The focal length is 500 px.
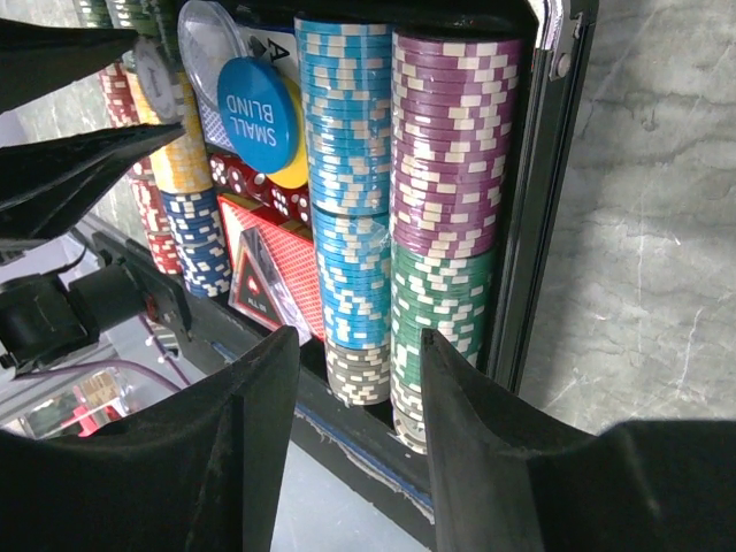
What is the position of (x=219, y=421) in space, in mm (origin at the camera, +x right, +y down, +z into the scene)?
(-23, 23, 78)

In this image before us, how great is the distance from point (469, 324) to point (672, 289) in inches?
2.70

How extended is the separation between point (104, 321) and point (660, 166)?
52.3 centimetres

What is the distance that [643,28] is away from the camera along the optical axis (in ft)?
0.451

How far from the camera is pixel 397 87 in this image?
148 mm

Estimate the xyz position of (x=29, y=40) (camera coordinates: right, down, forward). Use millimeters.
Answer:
(-125, -87, 184)

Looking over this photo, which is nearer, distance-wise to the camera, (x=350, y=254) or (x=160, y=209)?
(x=350, y=254)

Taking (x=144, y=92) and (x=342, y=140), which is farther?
(x=144, y=92)

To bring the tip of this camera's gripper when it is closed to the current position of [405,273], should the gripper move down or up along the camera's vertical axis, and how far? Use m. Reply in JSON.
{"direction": "up", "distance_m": 0.019}

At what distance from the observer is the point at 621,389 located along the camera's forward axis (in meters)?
0.194

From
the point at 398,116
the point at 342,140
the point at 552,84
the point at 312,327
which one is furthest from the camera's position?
the point at 312,327

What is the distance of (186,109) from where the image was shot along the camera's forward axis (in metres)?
0.272

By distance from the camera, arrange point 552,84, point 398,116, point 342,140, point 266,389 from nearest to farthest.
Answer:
point 266,389 → point 552,84 → point 398,116 → point 342,140

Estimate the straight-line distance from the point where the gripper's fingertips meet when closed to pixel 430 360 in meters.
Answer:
0.040

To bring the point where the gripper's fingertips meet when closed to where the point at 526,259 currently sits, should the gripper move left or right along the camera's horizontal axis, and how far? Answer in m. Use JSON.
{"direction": "right", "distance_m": 0.056}

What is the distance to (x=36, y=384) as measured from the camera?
0.719m

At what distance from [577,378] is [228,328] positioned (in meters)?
0.326

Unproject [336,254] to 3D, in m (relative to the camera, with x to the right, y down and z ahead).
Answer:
(-0.013, -0.009, 0.204)

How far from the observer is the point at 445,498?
0.279 feet

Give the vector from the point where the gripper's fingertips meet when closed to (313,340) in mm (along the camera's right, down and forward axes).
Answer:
(-28, 19, 139)

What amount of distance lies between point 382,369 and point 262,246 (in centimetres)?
10.0

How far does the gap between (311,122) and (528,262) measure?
9.1 centimetres

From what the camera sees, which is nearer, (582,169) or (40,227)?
(582,169)

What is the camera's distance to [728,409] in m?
0.168

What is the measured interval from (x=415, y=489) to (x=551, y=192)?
0.252 metres

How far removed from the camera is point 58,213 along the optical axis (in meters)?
0.221

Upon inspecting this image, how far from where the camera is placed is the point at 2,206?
164mm
